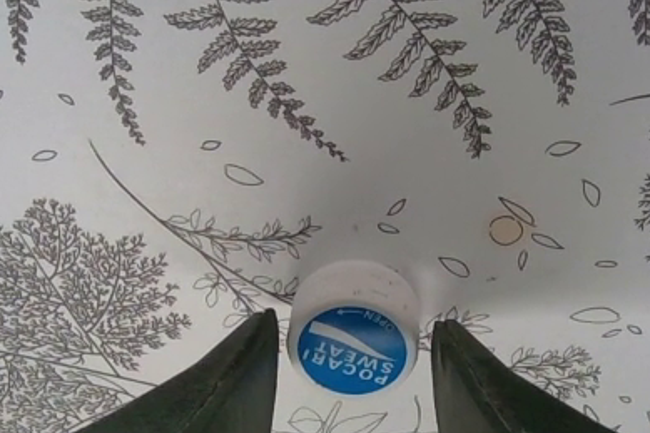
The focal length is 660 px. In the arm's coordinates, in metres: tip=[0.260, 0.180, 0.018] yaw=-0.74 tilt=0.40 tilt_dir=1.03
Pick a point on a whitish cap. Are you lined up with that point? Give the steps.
Whitish cap: at (353, 341)
Spot straight below the gripper: (353, 329)
Offset right in the image ~ 0.002 m
Offset up in the image ~ 0.005 m
Image right, in the arm's axes = (cos(yaw), sin(yaw)) = (cos(-0.74), sin(-0.74)) = (0.738, -0.674)
Image up, in the arm's axes = (-sin(yaw), cos(yaw)) = (0.674, 0.738)
Move = offset right * image right + offset up * image up = 0.002 * (0.738, -0.674) + 0.005 * (0.674, 0.738) = (0.005, 0.002) m
Target = tip + move = (0.260, 0.180) + (0.005, 0.002) = (0.265, 0.182) m
Length of the move = sqrt(0.005**2 + 0.002**2) = 0.005 m
Lined up (within 0.02 m)? 0.005 < 0.02, so yes
